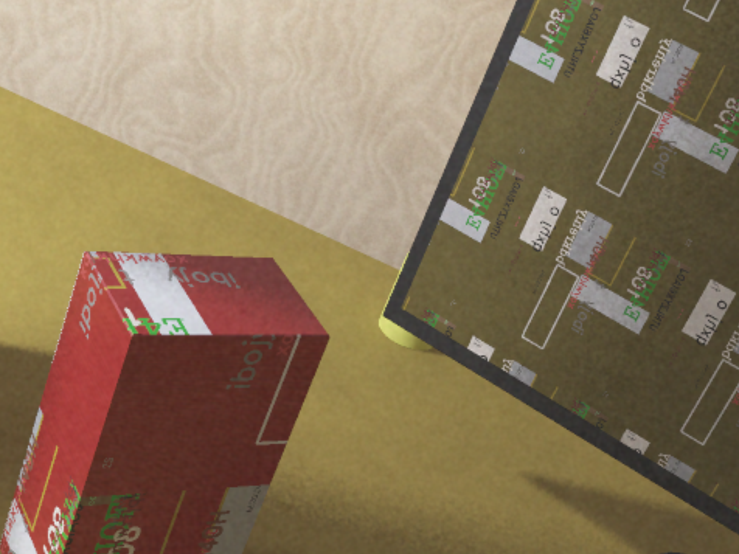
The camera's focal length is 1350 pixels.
1. Which would the camera see as farther away: the point at <525, 101> or the box at <156, 438>?
The point at <525, 101>.
2. Which would the camera see as farther away: the point at <160, 231> or the point at <458, 318>?
The point at <160, 231>.
3. Which would the camera see as farther away: the point at <517, 135> or the point at <145, 79>?
The point at <145, 79>.
4. Find the distance between the point at <475, 368> and the camera.
77.1 cm.
5. If I drew a straight line from the point at <305, 421> to the box at <156, 438>, how long would it be?
26.9 cm.
6. camera to the point at <305, 421> distance pls
83.1 cm.
